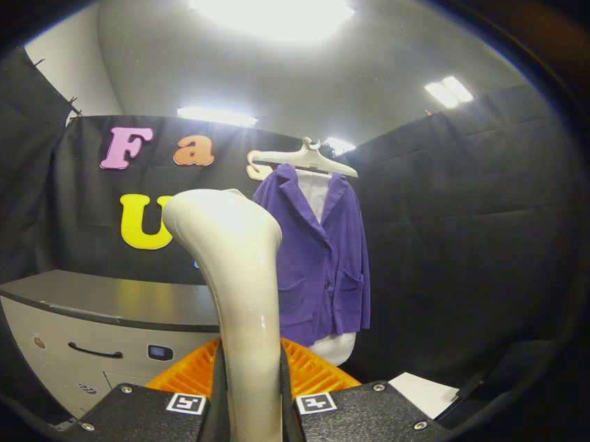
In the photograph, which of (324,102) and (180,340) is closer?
(180,340)

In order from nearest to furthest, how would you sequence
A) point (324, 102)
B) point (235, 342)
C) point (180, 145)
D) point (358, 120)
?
point (235, 342)
point (180, 145)
point (324, 102)
point (358, 120)

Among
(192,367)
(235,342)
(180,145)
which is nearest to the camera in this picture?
(192,367)

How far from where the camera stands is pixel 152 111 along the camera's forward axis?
7.623ft

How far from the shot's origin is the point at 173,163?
41.55 inches

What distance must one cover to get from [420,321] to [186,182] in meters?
1.386

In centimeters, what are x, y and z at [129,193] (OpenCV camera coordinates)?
(-79.5, -17.8, 89.2)

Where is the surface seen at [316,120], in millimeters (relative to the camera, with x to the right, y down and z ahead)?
(375, -1671, 3024)

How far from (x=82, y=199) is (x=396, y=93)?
315.9 centimetres

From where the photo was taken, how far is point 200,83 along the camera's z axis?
199.8 cm

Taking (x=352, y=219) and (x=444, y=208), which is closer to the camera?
(x=352, y=219)

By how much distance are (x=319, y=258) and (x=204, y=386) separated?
59.6cm

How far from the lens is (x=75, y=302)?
0.882ft

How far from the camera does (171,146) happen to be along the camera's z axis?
3.479 ft

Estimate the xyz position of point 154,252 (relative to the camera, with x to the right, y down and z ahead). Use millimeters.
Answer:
(-662, 164, 925)

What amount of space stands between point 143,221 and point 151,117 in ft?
2.414

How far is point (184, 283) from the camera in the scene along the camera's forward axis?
0.973 meters

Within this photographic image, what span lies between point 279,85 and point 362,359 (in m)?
2.977

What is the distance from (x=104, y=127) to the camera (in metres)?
0.832

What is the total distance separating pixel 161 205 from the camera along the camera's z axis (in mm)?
985

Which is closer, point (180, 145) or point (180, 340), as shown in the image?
point (180, 340)

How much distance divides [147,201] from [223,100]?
2.239 m

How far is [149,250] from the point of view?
0.911m
